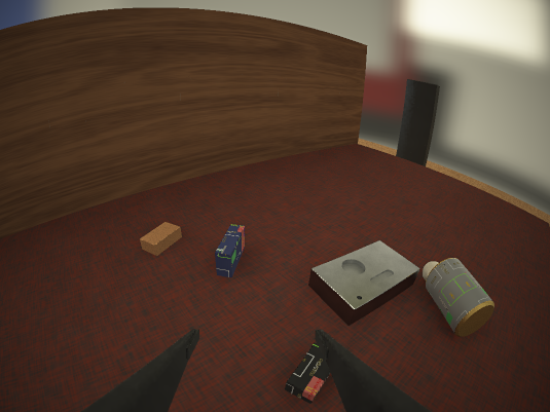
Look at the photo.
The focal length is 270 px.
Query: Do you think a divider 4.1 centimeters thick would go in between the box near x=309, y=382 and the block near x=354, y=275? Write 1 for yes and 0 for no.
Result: 1
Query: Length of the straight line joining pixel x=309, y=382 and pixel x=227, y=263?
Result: about 22.3 centimeters
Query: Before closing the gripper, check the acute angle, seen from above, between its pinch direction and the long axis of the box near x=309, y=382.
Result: about 54°
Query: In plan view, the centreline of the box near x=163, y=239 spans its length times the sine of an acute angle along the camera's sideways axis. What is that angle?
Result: about 22°
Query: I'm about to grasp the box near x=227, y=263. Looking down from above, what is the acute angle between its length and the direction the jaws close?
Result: about 79°
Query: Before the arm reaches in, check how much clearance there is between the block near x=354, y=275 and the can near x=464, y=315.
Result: about 2.0 centimeters
